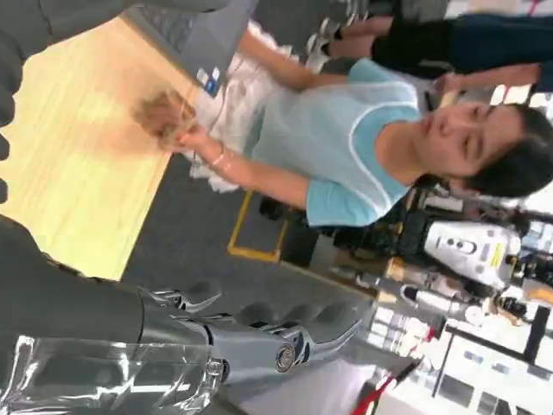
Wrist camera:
**Question:** From the camera, how far is the card at pixel (163,114) in cm? No need to be exact.
**Answer:** 55 centimetres

**Question:** Estimate how far from the lens the surface at (478,149) is. Use cm. No need to be exact.
**Answer:** 68 centimetres

**Question:** For this image, is the surface at (337,201) less than 200 centimetres away from the camera? Yes or no?
**Answer:** yes

**Question:** the depth at the surface at (541,131) in cm? No need to be exact.
**Answer:** 65 centimetres

